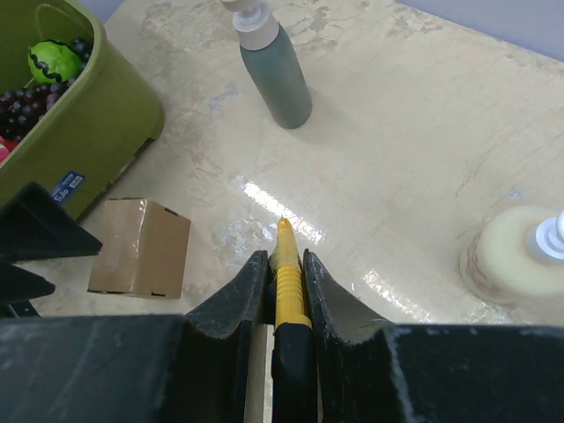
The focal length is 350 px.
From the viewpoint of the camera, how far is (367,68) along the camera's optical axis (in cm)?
49.2

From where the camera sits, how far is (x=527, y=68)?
1.416 feet

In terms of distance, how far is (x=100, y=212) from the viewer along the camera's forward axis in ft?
1.785

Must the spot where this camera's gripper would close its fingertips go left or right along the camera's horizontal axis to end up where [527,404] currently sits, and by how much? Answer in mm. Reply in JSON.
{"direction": "right", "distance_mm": 22}

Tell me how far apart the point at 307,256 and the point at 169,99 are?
1.735 feet

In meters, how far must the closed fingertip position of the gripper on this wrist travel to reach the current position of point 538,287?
0.228

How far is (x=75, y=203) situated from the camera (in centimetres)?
50.4

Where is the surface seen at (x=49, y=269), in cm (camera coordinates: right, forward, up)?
(-37.9, 54.2, -8.3)

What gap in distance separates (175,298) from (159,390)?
46.1 cm

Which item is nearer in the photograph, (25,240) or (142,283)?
(25,240)

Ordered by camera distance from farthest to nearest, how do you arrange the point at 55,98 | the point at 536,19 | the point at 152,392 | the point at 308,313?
1. the point at 55,98
2. the point at 536,19
3. the point at 308,313
4. the point at 152,392

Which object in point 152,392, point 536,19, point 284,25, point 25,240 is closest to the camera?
point 152,392

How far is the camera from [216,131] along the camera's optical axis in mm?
530

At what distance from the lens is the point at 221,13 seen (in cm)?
59.9

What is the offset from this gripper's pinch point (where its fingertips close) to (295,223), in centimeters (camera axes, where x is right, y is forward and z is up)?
(1.0, 30.6, 0.9)

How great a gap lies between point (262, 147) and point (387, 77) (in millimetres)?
200

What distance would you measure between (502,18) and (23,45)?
0.702 meters

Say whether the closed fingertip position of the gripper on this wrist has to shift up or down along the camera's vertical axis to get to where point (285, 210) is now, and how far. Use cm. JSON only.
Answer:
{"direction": "up", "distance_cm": 2.7}

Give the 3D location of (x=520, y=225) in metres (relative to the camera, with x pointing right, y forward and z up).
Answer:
(0.183, 0.272, -0.007)

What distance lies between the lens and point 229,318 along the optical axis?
78 millimetres

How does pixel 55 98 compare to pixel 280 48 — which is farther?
pixel 55 98

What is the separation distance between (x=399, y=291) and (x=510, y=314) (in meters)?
0.115

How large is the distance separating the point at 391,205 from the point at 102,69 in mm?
387

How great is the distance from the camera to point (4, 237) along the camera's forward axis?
252mm

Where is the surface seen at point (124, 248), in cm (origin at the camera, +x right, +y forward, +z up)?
(-18.6, 39.1, -3.5)

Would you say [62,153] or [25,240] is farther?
[62,153]

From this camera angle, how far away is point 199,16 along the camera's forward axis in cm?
61.1
